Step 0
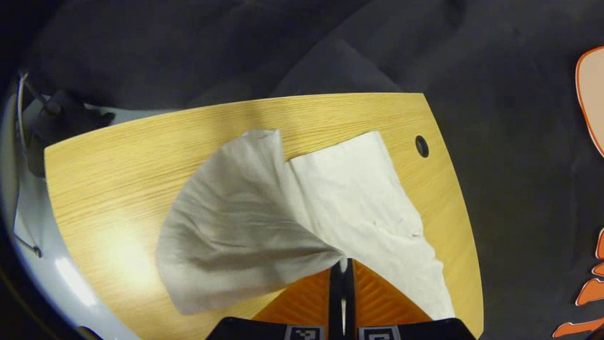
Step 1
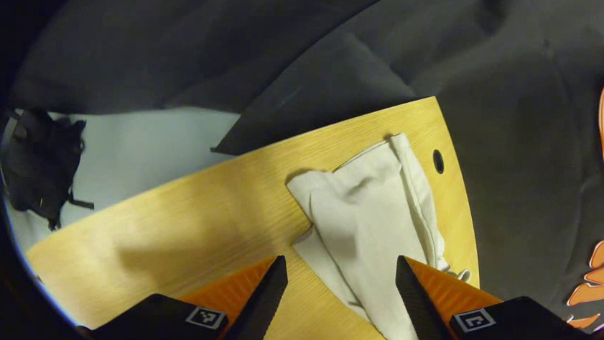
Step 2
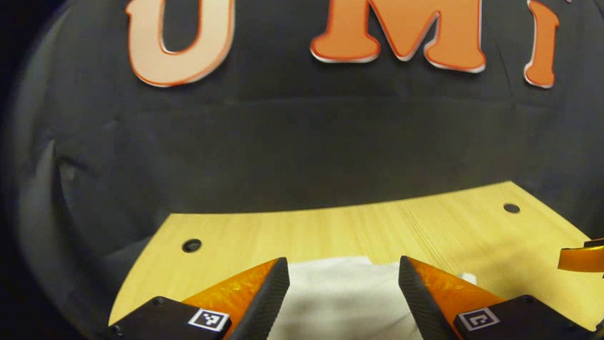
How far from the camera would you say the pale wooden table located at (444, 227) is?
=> 40.5 centimeters
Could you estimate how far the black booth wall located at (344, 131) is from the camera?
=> 43.3 centimeters
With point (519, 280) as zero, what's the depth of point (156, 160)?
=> 27.3 centimeters
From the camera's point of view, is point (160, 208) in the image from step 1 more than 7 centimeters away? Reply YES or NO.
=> YES
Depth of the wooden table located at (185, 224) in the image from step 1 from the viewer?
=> 16.2 centimeters
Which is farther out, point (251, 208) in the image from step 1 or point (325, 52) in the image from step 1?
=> point (325, 52) in the image from step 1
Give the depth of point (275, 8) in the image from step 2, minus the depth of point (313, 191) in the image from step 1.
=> 9.5 centimeters
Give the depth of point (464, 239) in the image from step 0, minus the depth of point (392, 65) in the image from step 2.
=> 15.1 centimeters
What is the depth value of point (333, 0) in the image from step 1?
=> 30.5 centimeters
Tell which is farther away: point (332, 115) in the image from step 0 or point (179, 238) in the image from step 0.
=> point (332, 115) in the image from step 0
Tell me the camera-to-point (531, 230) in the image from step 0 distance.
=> 33.9 centimeters
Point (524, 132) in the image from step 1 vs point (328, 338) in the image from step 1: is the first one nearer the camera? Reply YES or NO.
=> NO
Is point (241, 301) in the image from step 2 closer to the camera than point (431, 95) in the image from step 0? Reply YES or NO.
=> YES
